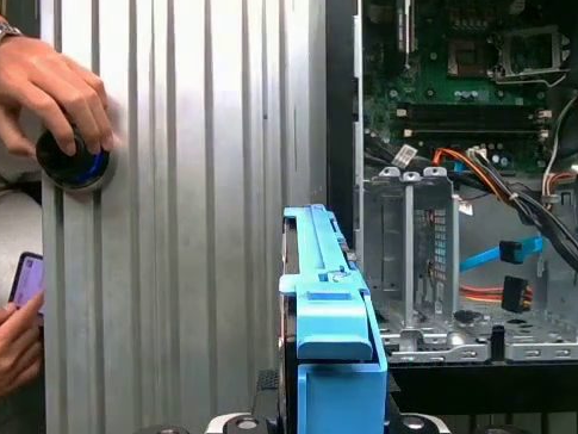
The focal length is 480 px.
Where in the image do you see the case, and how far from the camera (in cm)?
[345,98], 32.9 cm

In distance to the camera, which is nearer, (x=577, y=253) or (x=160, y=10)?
(x=577, y=253)

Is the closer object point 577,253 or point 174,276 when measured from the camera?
point 577,253

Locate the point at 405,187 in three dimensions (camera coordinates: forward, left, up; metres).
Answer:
(0.351, -0.087, 0.022)

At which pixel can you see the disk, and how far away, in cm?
(329, 336), 10.3 cm

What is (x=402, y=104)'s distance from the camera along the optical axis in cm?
47.3

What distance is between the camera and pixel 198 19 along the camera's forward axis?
50.3cm

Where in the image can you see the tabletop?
[188, 157]

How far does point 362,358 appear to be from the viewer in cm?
10.4

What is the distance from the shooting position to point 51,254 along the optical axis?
1.638 feet

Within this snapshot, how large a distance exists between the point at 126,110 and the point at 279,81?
16.5 centimetres

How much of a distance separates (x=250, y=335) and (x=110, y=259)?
170mm

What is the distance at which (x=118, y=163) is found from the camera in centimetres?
50.0

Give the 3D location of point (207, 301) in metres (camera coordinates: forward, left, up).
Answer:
(0.505, 0.086, -0.089)

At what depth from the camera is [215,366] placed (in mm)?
506

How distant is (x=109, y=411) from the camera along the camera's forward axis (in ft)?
1.648

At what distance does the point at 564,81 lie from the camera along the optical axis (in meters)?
0.488

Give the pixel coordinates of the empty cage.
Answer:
(414,265)

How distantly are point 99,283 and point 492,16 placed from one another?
1.637ft

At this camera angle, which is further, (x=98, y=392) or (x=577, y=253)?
(x=98, y=392)

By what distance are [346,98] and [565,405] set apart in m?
0.270
